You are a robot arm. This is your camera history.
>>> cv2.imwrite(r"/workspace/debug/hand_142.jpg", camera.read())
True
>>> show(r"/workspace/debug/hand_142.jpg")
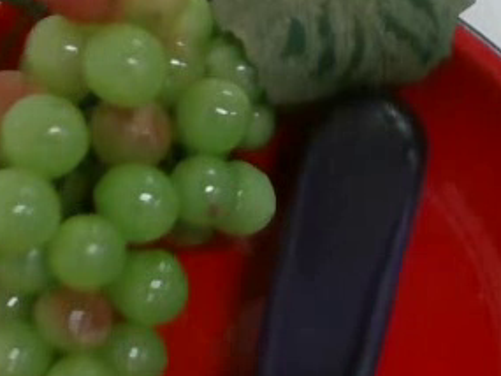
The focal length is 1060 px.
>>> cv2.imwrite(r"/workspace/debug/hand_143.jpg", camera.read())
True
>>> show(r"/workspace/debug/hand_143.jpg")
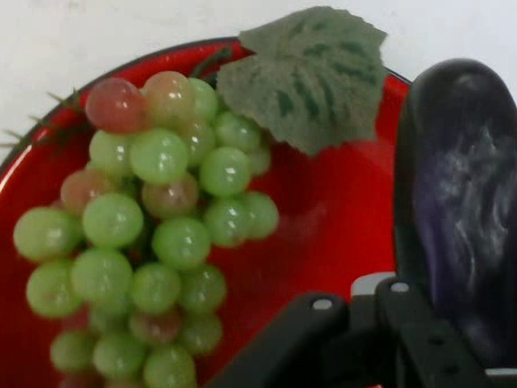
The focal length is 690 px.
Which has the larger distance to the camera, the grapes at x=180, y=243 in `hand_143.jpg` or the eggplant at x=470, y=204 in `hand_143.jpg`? The grapes.
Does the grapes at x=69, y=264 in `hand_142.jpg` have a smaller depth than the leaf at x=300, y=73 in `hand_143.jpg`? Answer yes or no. Yes.
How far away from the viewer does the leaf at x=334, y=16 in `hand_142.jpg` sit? Approx. 12.1 in.
